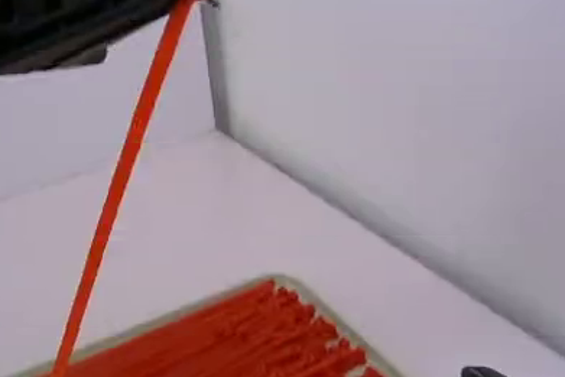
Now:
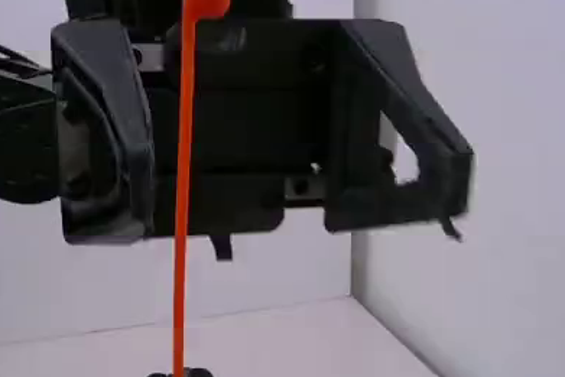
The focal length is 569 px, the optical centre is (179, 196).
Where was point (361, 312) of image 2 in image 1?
[227, 141]
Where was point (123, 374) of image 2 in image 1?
[3, 242]
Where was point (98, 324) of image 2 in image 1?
out of view
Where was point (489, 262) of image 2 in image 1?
[329, 65]
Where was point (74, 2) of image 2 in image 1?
out of view
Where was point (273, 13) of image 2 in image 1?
moved
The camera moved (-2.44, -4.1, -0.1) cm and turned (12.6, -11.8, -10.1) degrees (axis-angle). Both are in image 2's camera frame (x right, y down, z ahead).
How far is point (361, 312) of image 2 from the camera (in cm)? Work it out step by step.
Same point in image 1: (227, 141)
Lens distortion: small
With the camera's turn undone = (227, 141) rotated by (-12.6, 11.8, 10.1) degrees = (347, 287)
Parallax in y = 287 - 312 = -25 px
Pixels from centre = 287 - 196 = 91 px
Depth = (focal length × move down - pixels from centre × move ahead) / parallax = (569 × (-4.1) - 91 × (-0.1)) / (-25) = (-2332.9 - (-9.1)) / (-25) = -2323.8 / (-25) = 93.0 cm
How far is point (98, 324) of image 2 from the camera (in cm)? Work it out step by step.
Same point in image 1: out of view, so can't triangulate
Depth ≈ 89.7 cm
